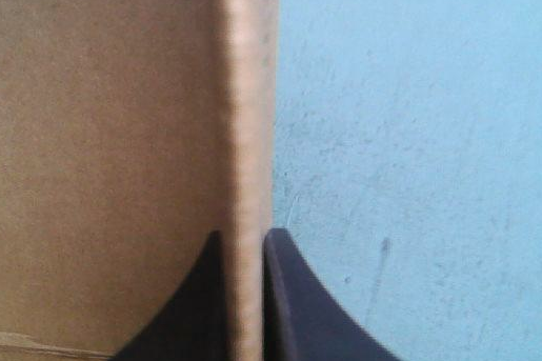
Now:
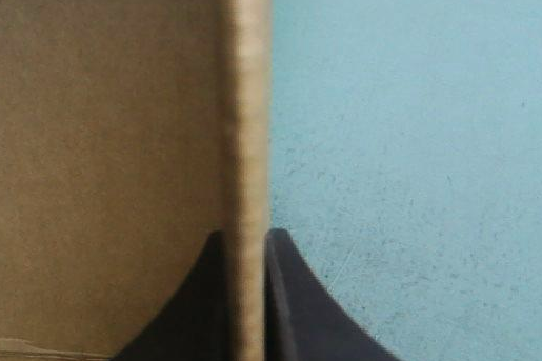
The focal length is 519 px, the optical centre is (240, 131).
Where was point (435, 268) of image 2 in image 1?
[351, 136]
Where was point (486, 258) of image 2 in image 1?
[398, 125]
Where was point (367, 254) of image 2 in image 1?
[291, 126]
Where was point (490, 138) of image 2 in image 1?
[408, 17]
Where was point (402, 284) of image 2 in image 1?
[322, 151]
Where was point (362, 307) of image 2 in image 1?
[285, 173]
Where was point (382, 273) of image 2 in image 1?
[304, 142]
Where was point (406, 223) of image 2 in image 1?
[327, 98]
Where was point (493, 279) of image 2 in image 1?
[402, 143]
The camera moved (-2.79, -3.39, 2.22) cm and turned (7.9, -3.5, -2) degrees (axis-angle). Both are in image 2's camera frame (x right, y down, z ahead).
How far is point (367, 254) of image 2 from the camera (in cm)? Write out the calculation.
Match in image 1: (291, 126)
Lens distortion: small
Corrected for the turn = (291, 126) rotated by (-7.9, 3.5, 2) degrees = (323, 201)
Disparity in y = 201 - 254 = -53 px
Pixels from centre = 201 - 131 = 70 px
Depth = (focal length * move down - pixels from centre * move ahead) / disparity = (519 * (-3.39) - 70 * 2.22) / (-53) = (-1759.41 - 155.4) / (-53) = -1914.81 / (-53) = 36.1 cm
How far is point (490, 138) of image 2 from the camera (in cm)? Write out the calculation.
Match in image 1: (408, 17)
Lens distortion: small
Corrected for the turn = (408, 17) rotated by (-7.9, 3.5, 2) degrees = (443, 95)
Disparity in x = 443 - 490 = -47 px
Pixels from centre = 443 - 240 = 203 px
Depth = (focal length * move right - pixels from centre * move ahead) / disparity = (519 * (-2.79) - 203 * 2.22) / (-47) = (-1448.01 - 450.66) / (-47) = -1898.67 / (-47) = 40.4 cm
